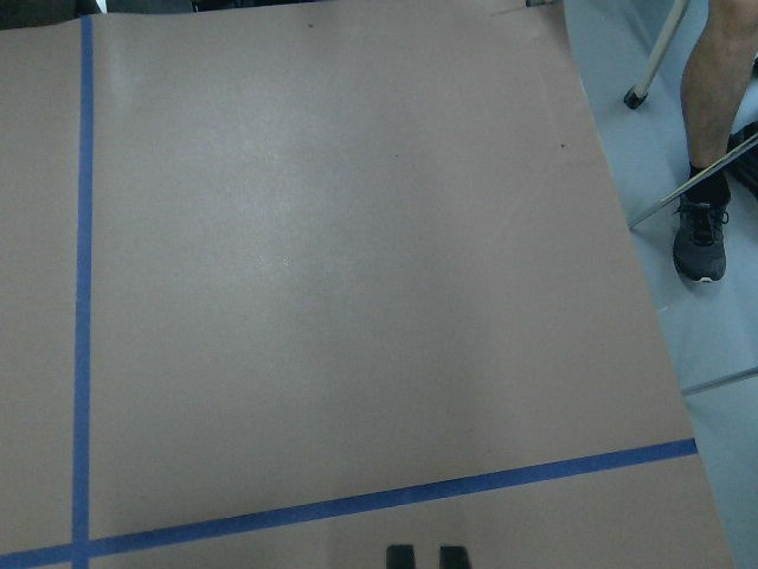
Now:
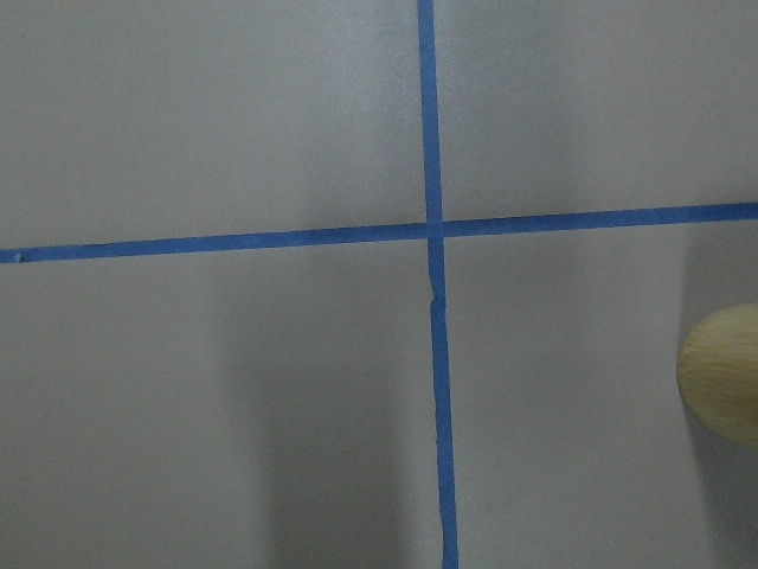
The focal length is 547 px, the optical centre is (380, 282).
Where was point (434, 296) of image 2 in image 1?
out of view
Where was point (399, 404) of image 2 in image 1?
out of view
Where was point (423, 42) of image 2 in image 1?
[76, 354]
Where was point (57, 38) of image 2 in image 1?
out of view
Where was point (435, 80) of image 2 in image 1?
[86, 390]
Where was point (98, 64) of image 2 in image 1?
out of view
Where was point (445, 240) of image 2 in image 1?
[89, 561]
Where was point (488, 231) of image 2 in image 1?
[134, 547]
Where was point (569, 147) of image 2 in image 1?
[216, 450]
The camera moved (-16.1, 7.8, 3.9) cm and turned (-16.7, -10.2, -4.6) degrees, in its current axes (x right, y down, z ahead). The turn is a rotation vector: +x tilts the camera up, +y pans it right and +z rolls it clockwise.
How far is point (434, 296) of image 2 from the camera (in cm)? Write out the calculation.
Match in image 1: out of view, so can't triangulate
Depth by eye: about 34.8 cm
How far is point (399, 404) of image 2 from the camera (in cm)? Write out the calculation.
Match in image 1: out of view, so can't triangulate
Depth by eye: about 34.9 cm
